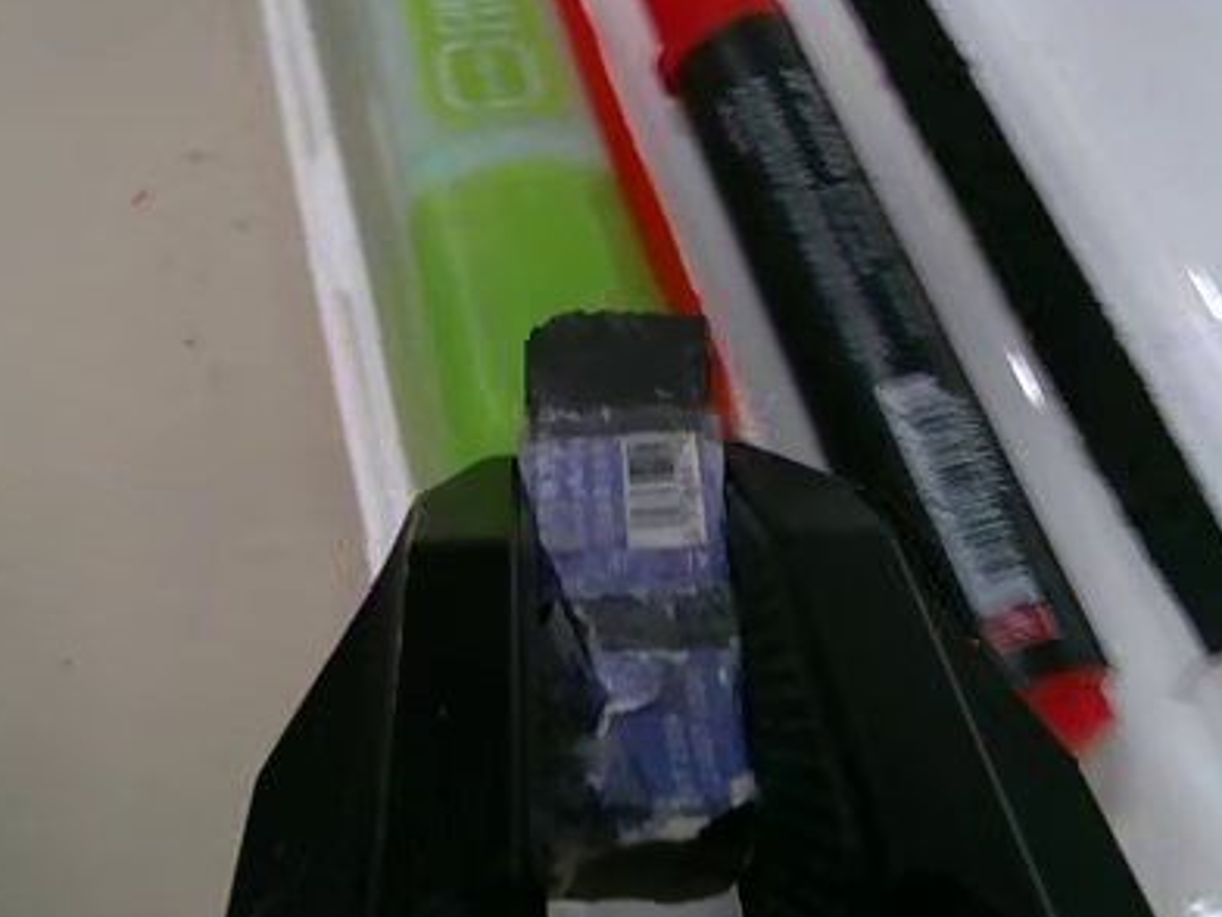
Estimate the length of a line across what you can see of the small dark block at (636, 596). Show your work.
Physical size ≈ 4.3 cm
Opposite edges: (628, 312), (645, 895)
Size in pixels = √((645 − 628)² + (895 − 312)²) = 583 px
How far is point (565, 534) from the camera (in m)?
0.082
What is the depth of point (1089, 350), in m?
0.150
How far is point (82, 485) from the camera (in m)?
0.144
